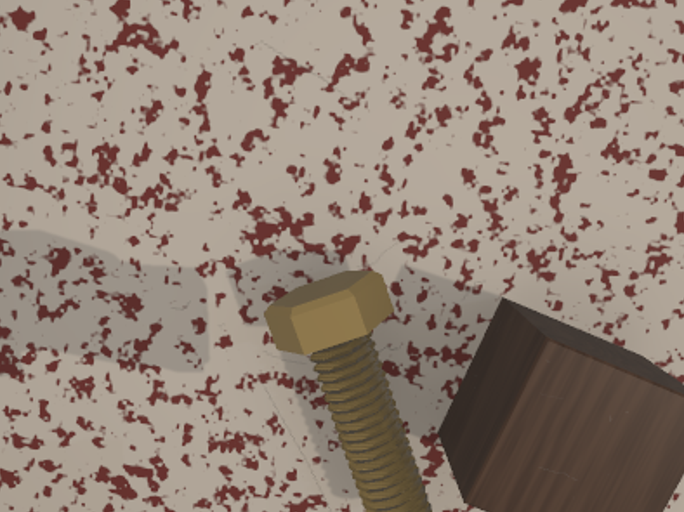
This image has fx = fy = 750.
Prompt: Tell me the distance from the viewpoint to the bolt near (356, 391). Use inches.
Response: about 8.3 in

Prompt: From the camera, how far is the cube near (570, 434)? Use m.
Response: about 0.188 m

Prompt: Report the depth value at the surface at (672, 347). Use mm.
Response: about 235 mm

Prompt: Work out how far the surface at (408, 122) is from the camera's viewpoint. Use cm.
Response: about 22.2 cm

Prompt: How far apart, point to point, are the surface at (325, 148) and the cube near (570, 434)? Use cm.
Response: about 10.5 cm

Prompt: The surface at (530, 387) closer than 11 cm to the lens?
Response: no

